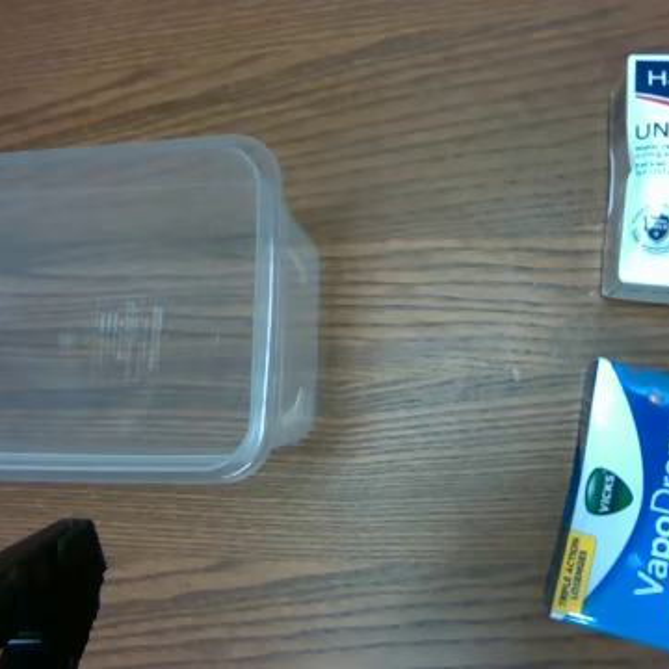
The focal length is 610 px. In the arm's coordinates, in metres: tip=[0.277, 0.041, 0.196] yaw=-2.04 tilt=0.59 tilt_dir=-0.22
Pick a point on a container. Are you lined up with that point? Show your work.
Container: at (56, 298)
Where the gripper would land: (449, 460)
Error right in the picture: about -0.229 m
Error up in the picture: about 0.088 m
Picture right, in the arm's axes = (cos(yaw), sin(yaw)) = (cos(-2.04), sin(-2.04)) = (-0.452, -0.892)
Picture up, in the arm's axes = (-sin(yaw), cos(yaw)) = (0.892, -0.452)
Move = error right * picture right + error up * picture up = -0.229 * (-0.452, -0.892) + 0.088 * (0.892, -0.452) = (0.182, 0.164) m
Goal = tip + move = (0.277, 0.041) + (0.182, 0.164) = (0.459, 0.205) m
Distance to move = sqrt(0.182^2 + 0.164^2) = 0.245 m
Lined up (within 0.02 m)? 0.245 >= 0.02, so no
